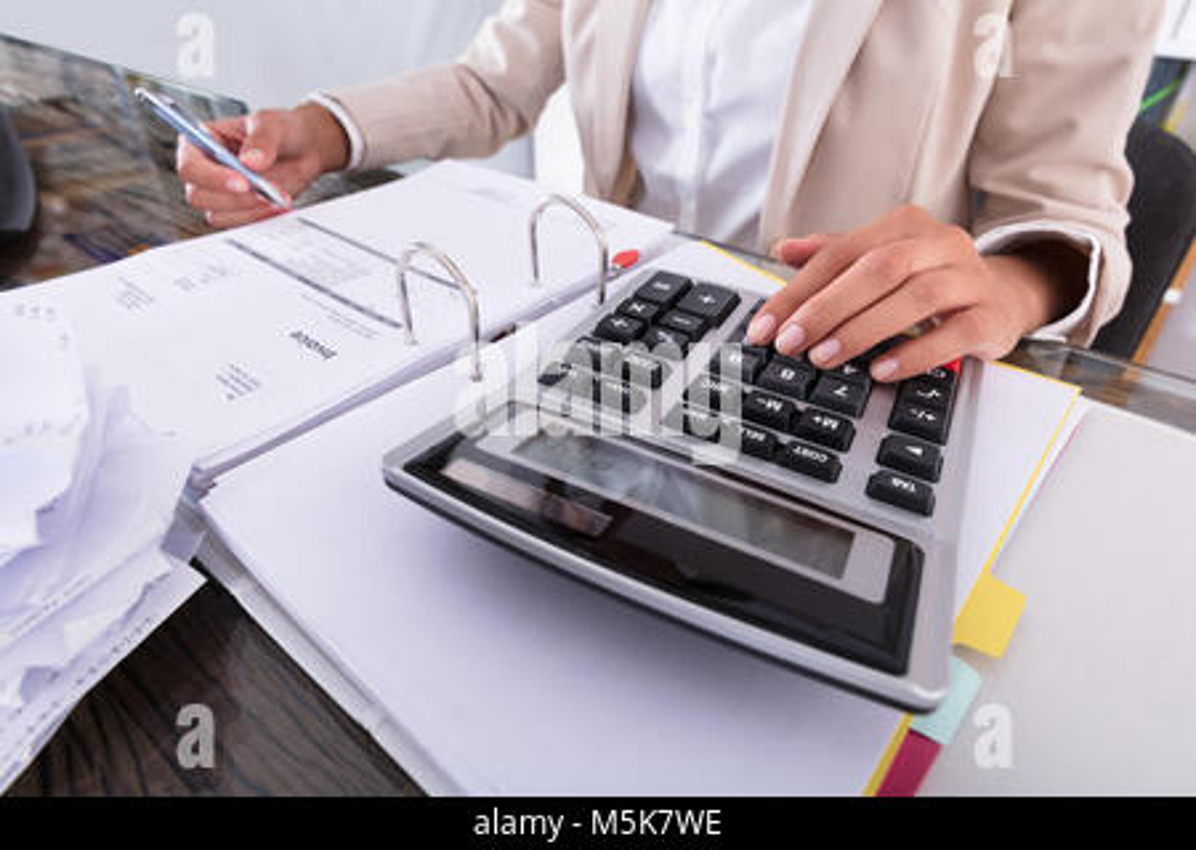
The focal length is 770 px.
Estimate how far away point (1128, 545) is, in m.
0.250
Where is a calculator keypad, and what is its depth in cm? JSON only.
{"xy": [761, 394], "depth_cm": 26.5}
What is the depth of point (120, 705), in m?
0.204
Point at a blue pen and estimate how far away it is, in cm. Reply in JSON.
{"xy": [208, 144], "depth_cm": 42.5}
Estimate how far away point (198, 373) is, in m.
0.295
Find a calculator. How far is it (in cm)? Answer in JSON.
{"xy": [724, 479], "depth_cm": 23.1}
